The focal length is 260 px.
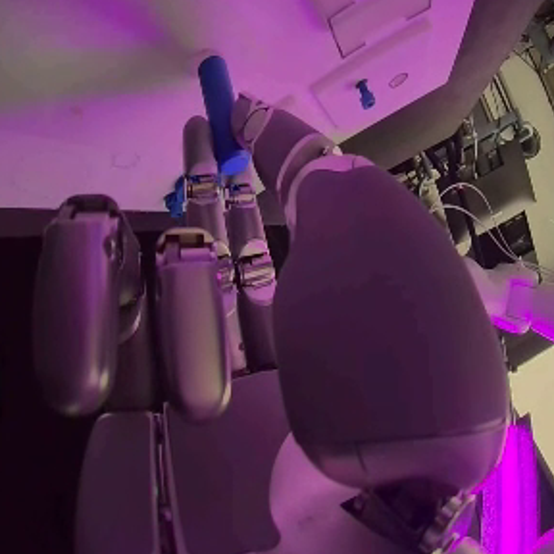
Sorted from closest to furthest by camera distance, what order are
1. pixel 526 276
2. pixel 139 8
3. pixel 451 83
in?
pixel 139 8, pixel 451 83, pixel 526 276

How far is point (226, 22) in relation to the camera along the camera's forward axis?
0.104m

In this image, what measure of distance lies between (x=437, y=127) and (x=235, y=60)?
52.8 centimetres

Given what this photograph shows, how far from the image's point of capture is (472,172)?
1.202 metres

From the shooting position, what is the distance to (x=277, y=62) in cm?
14.6

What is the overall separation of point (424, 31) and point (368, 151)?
286mm

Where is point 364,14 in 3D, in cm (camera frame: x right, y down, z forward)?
(4.7, -11.3, 10.4)

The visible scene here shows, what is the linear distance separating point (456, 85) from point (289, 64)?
316 mm

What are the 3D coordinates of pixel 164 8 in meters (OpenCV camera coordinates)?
(-0.054, -0.093, 0.083)

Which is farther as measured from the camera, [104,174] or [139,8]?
[104,174]

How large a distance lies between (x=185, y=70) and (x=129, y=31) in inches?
1.65

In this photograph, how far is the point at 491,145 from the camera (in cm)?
111.4

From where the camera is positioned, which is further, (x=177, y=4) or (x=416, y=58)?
(x=416, y=58)

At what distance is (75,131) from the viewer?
123 millimetres

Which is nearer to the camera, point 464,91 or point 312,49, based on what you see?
point 312,49

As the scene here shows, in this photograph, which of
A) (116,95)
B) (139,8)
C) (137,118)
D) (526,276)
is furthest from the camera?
(526,276)

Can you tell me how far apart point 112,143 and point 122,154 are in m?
0.017

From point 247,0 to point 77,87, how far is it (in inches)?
3.81

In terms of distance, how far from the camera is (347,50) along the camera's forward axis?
128 millimetres

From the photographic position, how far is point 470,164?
47.17 inches

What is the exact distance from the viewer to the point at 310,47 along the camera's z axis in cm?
14.2

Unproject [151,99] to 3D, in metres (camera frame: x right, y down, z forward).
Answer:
(-0.080, -0.084, 0.132)

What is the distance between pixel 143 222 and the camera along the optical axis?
33.5 cm
